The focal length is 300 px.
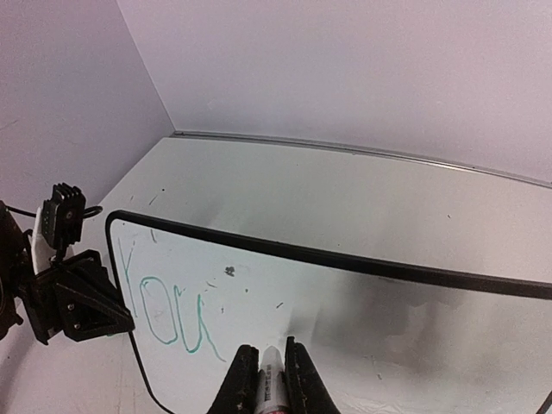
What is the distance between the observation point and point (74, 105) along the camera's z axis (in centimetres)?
49.4

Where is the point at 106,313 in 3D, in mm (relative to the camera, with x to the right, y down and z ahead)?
(-136, 88, 212)

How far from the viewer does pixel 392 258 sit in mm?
327

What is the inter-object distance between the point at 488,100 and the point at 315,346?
0.410 metres

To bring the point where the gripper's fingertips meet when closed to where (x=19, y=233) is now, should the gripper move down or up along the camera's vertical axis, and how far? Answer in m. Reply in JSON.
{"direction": "up", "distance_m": 0.025}

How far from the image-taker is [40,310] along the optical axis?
0.647ft

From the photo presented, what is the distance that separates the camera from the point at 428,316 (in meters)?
0.105

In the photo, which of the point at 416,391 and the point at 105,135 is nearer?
the point at 416,391

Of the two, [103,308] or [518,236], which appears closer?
[103,308]

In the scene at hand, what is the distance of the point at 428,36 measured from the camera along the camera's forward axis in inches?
12.29

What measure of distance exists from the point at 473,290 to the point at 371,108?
409mm

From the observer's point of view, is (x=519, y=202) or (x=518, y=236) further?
(x=519, y=202)

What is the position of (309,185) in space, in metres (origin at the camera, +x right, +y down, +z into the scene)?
(0.060, -0.035, 0.449)

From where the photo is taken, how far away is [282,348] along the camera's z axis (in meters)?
0.145

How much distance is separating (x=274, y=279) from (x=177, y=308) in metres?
0.082

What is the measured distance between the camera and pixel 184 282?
17.0 cm

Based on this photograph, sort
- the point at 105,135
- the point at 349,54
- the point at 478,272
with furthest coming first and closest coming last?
the point at 105,135
the point at 349,54
the point at 478,272

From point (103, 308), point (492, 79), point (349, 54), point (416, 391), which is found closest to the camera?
point (416, 391)

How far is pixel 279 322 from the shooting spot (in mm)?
142

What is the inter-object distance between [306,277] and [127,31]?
69.9 centimetres

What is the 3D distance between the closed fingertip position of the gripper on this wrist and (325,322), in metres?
0.042

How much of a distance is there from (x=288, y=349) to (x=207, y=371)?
0.127m

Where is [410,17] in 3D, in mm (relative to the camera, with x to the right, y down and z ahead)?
(186, -251, 306)

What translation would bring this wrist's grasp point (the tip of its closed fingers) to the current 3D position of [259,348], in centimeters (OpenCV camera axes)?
(-0.8, 2.7, 6.0)

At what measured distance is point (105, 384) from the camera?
290 mm

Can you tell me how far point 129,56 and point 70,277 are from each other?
1.856ft

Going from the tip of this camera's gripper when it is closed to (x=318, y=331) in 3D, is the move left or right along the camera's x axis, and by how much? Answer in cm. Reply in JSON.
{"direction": "right", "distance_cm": 2.1}
